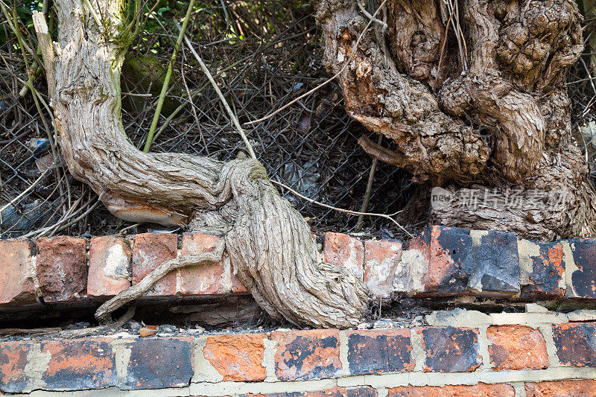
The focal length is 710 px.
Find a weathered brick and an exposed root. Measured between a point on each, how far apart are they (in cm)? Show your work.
Weathered brick: pixel (453, 390), depth: about 121.7 cm
Exposed root: pixel (155, 277), depth: about 125.8 cm
Offset across the image: about 55.3 cm
Depth offset = 125.8 - 121.7 = 4.1 cm
Straight-line distance = sqrt(offset across the image^2 + depth offset^2) = sqrt(55.3^2 + 4.1^2) = 55.5 cm
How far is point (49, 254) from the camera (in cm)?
128.3
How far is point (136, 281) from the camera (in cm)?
127.9
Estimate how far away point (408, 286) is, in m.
1.308
